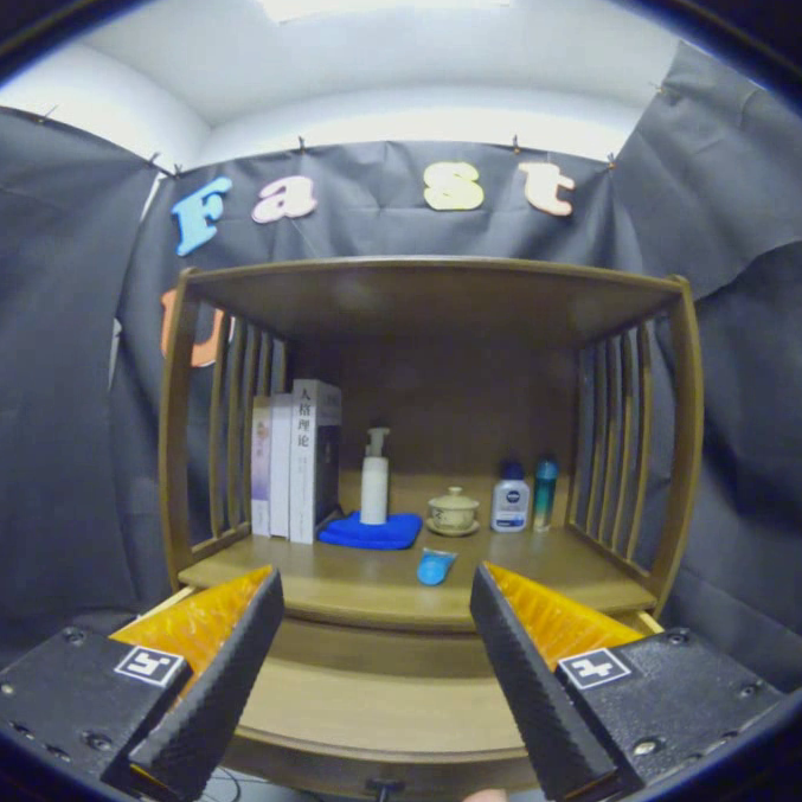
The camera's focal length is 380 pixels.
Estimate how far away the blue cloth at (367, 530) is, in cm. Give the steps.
Actual size ~ 13.9 cm
Edges: (324, 529), (418, 533)
Size in pixels = sqrt((418 - 324)**2 + (533 - 529)**2) = 94 px
Depth = focal length * actual size / size in pixels = 380 * 13.9 / 94 = 56.2 cm
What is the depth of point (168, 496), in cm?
33.9
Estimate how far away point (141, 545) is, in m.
0.965
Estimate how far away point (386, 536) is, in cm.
52.1
